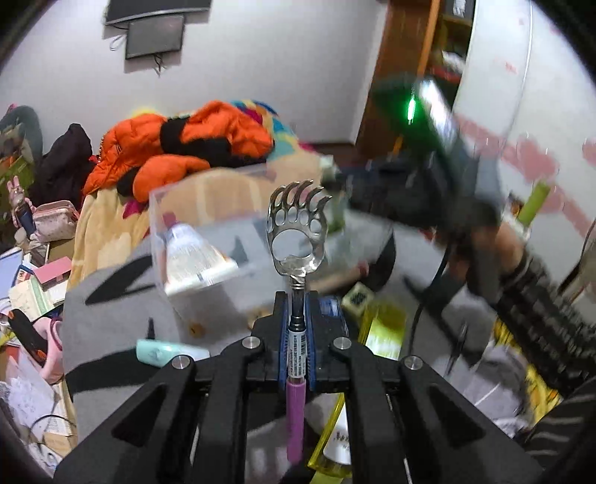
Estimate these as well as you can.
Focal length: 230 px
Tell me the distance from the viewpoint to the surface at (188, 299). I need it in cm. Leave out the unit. 16.6
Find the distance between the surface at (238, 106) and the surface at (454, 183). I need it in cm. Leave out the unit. 103.2
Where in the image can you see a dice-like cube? (358, 298)
